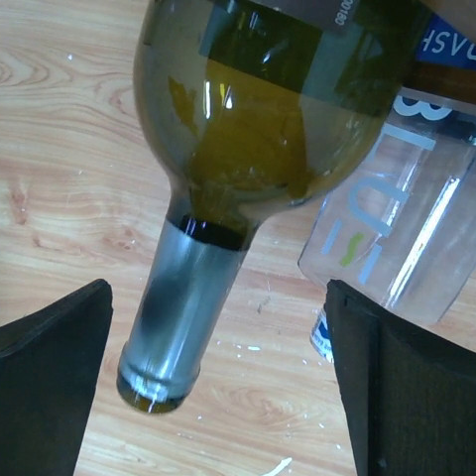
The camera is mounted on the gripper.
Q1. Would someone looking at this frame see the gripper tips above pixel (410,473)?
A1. Yes.

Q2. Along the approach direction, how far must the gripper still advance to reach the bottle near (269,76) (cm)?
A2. Looks like 1.4 cm.

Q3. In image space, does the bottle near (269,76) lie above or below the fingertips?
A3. The bottle near (269,76) appears above the fingertips in the 2D image.

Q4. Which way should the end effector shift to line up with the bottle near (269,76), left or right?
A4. Looks like right.

